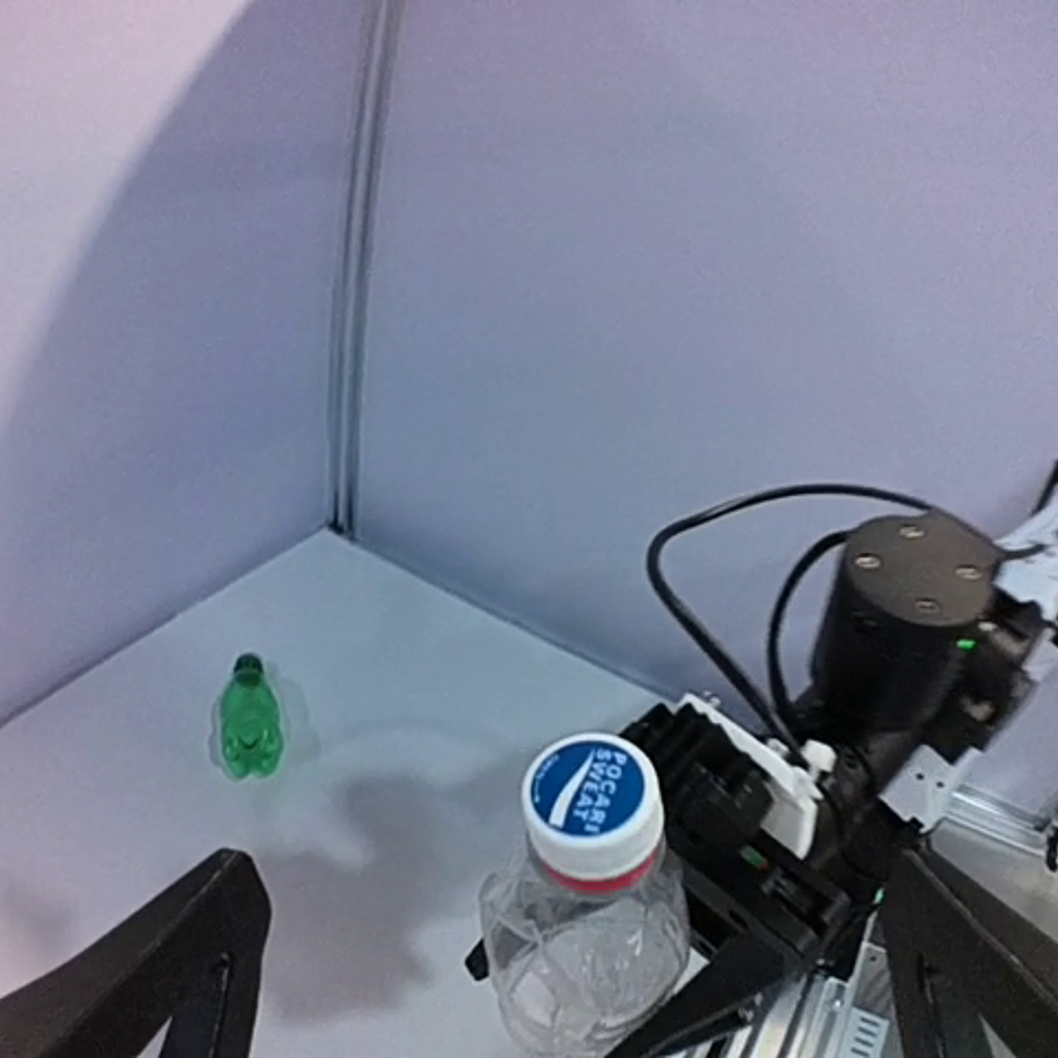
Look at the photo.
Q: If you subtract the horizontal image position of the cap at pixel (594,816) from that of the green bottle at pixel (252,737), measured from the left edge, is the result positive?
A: no
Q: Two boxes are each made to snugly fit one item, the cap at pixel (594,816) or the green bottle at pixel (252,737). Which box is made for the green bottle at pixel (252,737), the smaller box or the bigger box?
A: the bigger box
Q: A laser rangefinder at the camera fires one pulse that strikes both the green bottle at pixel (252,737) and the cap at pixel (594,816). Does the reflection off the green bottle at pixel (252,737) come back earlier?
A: no
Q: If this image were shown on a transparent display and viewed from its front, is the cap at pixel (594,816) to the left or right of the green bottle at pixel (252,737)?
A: right
